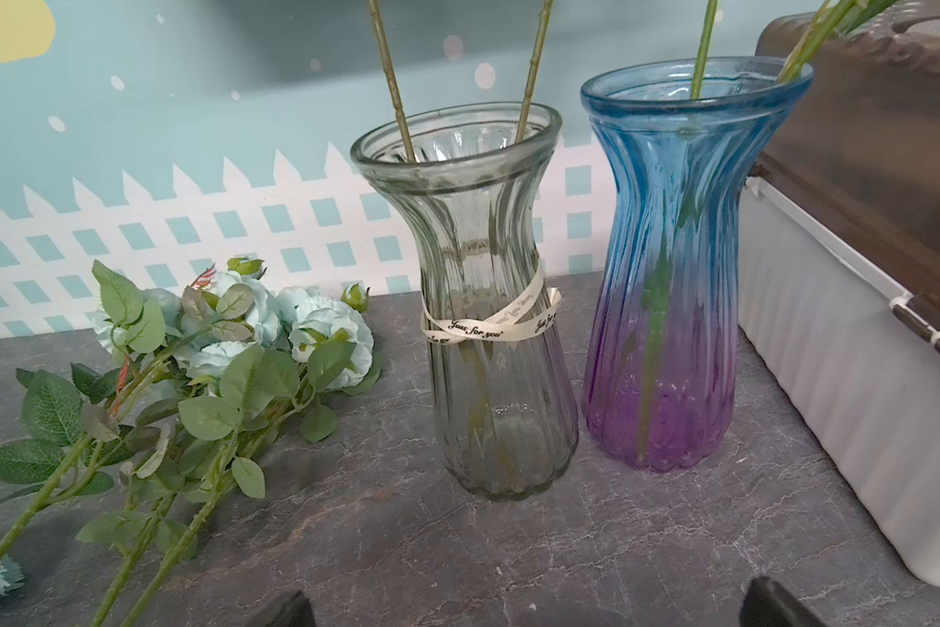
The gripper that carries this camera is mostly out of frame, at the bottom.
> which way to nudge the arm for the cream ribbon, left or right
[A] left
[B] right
A
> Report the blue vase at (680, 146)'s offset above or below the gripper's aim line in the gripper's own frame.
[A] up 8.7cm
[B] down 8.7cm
A
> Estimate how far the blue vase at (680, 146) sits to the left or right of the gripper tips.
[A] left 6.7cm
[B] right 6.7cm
B
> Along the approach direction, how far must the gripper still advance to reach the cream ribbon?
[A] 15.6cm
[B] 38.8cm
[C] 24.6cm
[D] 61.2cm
A
